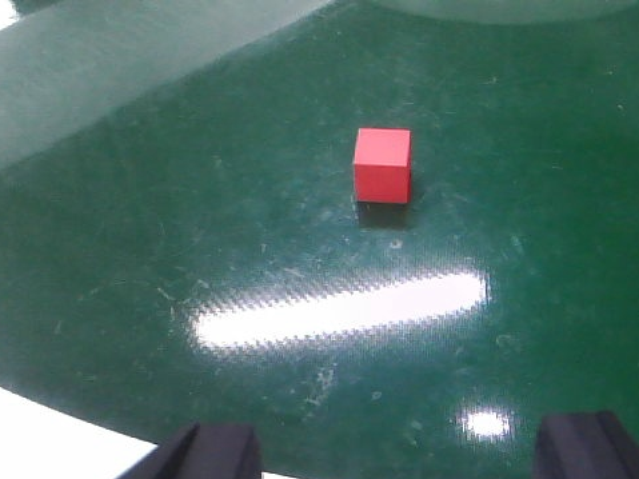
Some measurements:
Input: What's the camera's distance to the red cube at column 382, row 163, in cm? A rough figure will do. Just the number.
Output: 42
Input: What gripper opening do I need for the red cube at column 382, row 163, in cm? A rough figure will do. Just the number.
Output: 4
